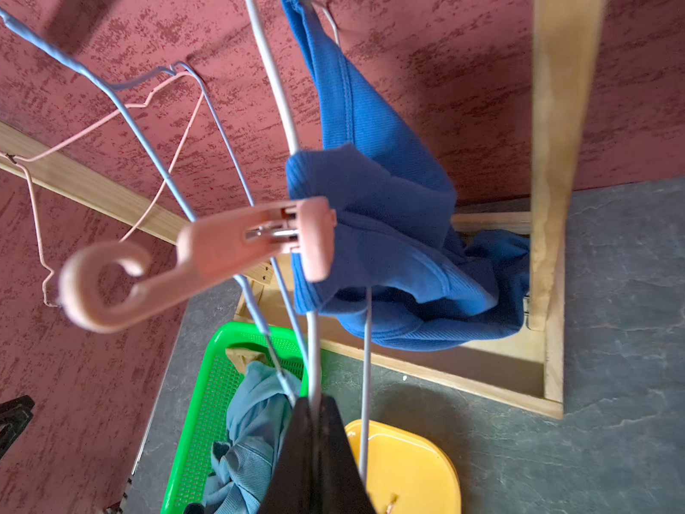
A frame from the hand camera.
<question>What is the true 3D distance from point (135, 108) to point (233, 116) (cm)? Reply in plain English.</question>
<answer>A string stretched from point (135, 108) to point (233, 116) would measure 17.5 centimetres.</answer>
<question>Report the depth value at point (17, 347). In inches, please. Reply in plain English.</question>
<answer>Point (17, 347) sits 21.9 inches from the camera.</answer>
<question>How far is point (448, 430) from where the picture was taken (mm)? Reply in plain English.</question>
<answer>Measured from the camera, point (448, 430) is 426 millimetres away.</answer>
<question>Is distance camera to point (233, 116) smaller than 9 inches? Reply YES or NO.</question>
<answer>NO</answer>
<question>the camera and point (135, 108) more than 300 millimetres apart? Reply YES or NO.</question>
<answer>YES</answer>
